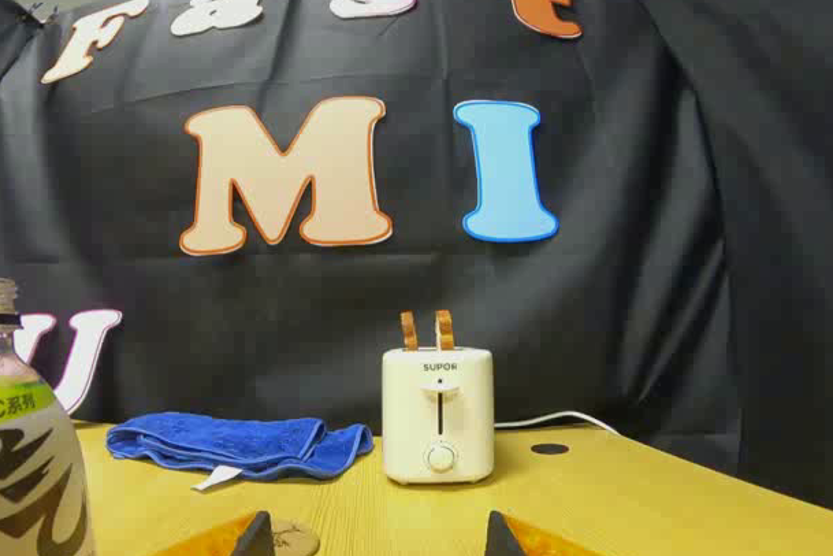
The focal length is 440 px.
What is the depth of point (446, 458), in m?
0.51
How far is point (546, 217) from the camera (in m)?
0.79
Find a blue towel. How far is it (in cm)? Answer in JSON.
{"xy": [274, 448], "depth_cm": 59.9}
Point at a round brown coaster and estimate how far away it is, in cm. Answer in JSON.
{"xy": [293, 537], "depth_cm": 35.9}
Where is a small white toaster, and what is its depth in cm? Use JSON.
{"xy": [438, 384], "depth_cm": 51.7}
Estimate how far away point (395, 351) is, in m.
0.57
